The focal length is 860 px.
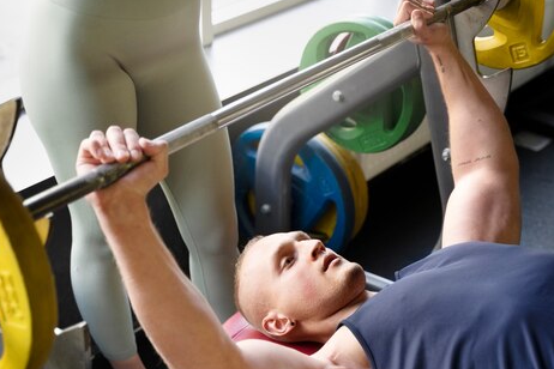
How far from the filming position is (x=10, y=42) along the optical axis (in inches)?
117

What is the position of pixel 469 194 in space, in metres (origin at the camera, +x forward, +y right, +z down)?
(1.68, 0.38, 0.02)

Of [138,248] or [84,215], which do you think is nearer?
[138,248]

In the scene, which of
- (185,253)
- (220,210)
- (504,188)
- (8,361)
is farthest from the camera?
(185,253)

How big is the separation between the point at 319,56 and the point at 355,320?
54.2 inches

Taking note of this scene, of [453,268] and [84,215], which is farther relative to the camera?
[84,215]

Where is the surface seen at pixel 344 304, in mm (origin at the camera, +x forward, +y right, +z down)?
(1624, 128, 228)

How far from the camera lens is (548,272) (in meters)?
1.36

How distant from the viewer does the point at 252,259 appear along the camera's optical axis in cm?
172

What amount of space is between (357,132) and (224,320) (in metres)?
0.83

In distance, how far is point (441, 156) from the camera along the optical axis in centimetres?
213

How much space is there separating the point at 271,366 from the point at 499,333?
35cm

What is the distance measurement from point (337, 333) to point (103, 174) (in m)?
0.56

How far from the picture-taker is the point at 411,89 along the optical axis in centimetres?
252

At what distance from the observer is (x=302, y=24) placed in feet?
11.6

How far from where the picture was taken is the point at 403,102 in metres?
2.57

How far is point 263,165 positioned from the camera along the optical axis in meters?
2.58

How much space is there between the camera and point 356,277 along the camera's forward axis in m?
1.61

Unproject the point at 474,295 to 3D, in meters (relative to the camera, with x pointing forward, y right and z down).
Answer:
(1.34, 0.31, 0.17)

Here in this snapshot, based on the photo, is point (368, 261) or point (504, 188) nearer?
point (504, 188)

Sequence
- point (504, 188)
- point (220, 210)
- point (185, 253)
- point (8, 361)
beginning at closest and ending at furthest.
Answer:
point (8, 361), point (504, 188), point (220, 210), point (185, 253)

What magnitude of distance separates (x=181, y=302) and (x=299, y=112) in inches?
54.8

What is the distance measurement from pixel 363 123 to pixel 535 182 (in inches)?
43.9
